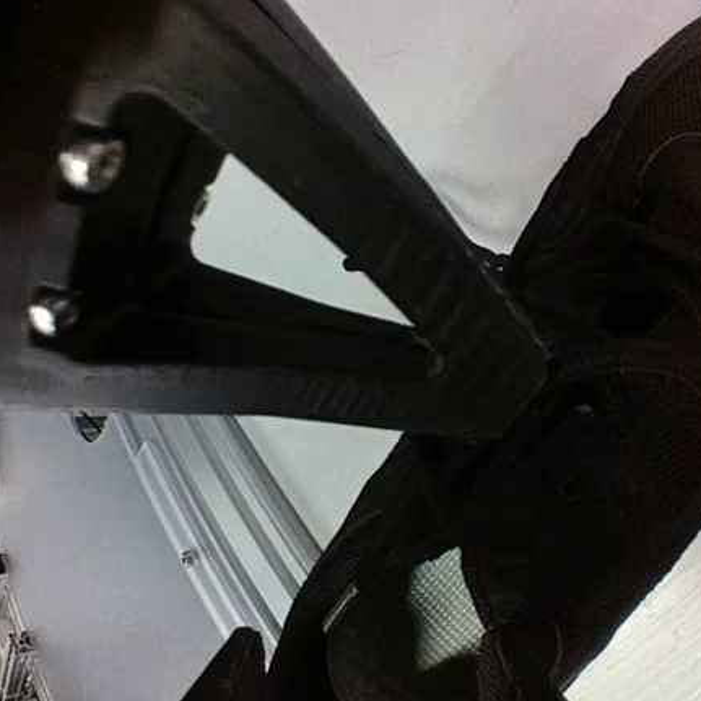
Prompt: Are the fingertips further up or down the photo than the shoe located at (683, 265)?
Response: Down

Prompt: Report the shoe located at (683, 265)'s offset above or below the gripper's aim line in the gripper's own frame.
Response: Up: 0.059 m

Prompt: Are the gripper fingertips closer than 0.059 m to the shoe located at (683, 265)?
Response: No

